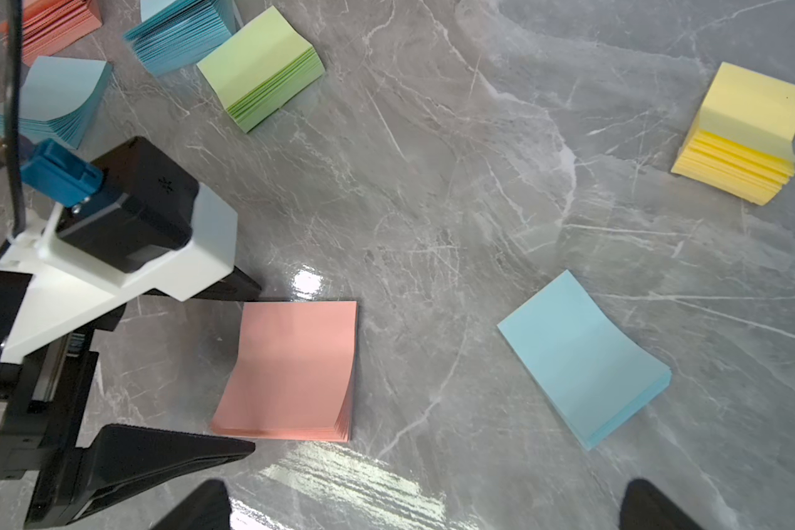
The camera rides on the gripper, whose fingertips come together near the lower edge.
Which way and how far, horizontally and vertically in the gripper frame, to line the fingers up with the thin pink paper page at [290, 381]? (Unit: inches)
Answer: 3.3 left / 3.5 down
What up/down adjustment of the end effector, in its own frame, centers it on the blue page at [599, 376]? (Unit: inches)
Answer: 2.4 down
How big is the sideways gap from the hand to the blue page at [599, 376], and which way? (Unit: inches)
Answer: 3.5 right
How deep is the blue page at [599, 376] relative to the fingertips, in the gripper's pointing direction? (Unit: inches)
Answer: 4.3
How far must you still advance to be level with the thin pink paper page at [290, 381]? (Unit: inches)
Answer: 5.4
